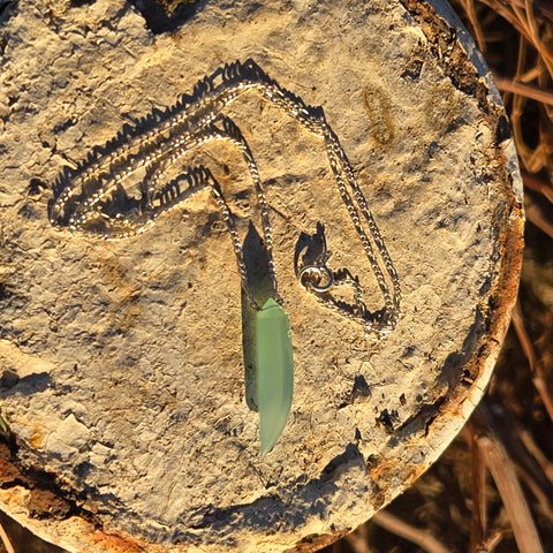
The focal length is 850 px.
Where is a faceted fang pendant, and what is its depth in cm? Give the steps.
Location: (273, 372)
Endpoints: (270, 451), (273, 300)
Span in the image = √((273 - 270)² + (451 - 300)²) = 151 px
Real span ≈ 3.6 cm
Distance from the camera = focal length · real span / span in the image = 850 · 3.6 / 151 = 20.3 cm
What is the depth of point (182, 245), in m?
0.201
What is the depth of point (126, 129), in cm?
19.6
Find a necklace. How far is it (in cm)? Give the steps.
Location: (157, 195)
Endpoints: (143, 133), (381, 336)
Span in the image = √((381 - 143)² + (336 - 133)²) = 313 px
Real span ≈ 7.4 cm
Distance from the camera = focal length · real span / span in the image = 850 · 7.4 / 313 = 20.1 cm
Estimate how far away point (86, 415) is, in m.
0.196
